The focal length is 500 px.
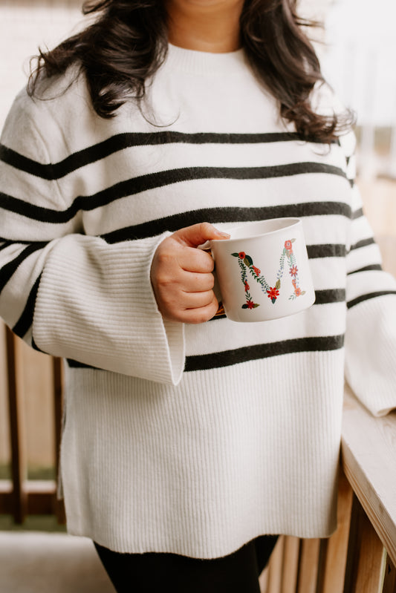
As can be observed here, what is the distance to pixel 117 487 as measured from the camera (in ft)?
2.32

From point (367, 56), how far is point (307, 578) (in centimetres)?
199

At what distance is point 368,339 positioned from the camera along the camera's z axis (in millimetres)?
796

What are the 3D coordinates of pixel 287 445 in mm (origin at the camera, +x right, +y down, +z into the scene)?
(133, 223, 743)

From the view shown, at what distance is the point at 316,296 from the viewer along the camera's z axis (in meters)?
0.71

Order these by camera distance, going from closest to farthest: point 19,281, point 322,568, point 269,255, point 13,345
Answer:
point 269,255
point 19,281
point 322,568
point 13,345

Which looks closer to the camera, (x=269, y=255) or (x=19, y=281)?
(x=269, y=255)

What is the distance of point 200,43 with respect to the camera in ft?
2.47

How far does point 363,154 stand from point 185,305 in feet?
6.33

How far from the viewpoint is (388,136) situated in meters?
2.20

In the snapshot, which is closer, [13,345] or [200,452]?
[200,452]

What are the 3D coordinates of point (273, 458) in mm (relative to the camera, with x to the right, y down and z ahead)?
(113, 242, 744)

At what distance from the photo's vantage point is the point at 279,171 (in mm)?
711

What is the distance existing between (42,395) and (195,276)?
5.07 ft

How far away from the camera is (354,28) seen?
6.68 ft

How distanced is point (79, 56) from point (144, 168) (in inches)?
8.0

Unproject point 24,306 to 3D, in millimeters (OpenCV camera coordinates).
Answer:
(-230, 14, 658)

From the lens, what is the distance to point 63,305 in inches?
24.8

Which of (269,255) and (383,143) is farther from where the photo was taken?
(383,143)

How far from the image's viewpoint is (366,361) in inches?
31.6

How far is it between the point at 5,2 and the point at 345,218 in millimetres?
1859

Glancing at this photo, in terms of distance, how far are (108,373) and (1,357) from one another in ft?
4.78

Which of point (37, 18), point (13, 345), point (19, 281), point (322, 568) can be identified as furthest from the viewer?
point (37, 18)
